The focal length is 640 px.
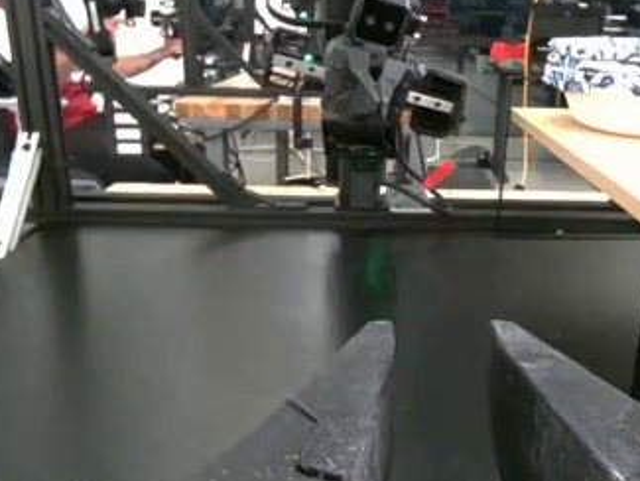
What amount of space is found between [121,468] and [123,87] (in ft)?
1.570

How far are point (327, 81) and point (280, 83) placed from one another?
141.6 centimetres

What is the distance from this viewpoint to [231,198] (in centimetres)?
76.6

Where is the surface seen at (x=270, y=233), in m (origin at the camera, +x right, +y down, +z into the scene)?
(-0.053, -0.008, 0.736)

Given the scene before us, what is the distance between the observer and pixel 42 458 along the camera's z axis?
1.223ft

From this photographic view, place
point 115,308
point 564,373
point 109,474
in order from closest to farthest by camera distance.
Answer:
point 564,373, point 109,474, point 115,308

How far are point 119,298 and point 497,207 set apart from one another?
441mm

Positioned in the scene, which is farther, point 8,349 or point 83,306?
point 83,306

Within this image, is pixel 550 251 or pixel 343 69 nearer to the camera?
pixel 343 69

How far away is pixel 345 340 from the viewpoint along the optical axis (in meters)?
0.492

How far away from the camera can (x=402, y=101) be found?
59.4 cm

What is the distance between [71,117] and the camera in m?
0.796

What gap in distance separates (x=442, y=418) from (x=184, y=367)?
0.184 m

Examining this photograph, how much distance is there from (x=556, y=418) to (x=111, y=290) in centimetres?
56.2

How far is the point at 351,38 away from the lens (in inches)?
22.81

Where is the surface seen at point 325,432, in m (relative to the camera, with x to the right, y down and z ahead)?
(0.001, 0.020, 0.068)

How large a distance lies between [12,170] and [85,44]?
0.156 m

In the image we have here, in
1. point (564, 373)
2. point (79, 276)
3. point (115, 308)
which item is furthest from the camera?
point (79, 276)

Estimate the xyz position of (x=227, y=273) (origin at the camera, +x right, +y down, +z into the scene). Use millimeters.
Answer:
(-86, 31, 627)

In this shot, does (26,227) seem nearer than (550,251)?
No

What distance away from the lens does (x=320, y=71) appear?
0.599m

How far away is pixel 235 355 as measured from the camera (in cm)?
47.5

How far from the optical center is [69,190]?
782mm
